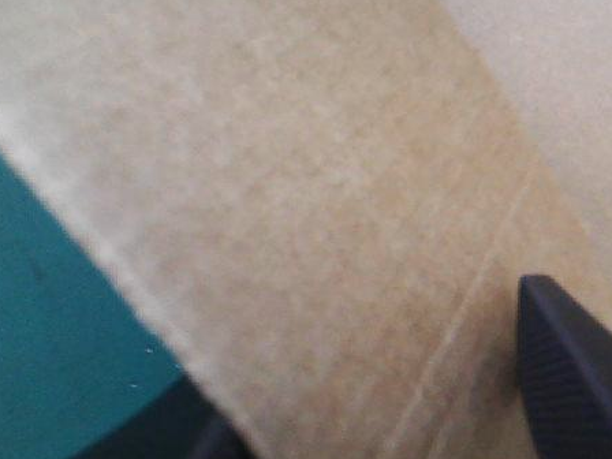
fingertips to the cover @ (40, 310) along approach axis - 3.8 inches
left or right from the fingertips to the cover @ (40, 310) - left
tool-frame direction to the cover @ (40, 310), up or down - down
